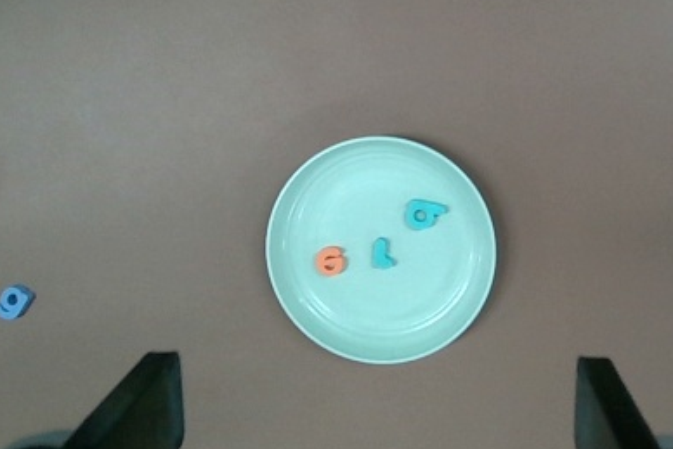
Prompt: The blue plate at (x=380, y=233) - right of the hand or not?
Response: no

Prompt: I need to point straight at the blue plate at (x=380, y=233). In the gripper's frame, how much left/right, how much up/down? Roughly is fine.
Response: It's 3cm to the left and 8cm down.

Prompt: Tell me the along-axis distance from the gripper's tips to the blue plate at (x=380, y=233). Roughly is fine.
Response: 43cm from the fingertips.

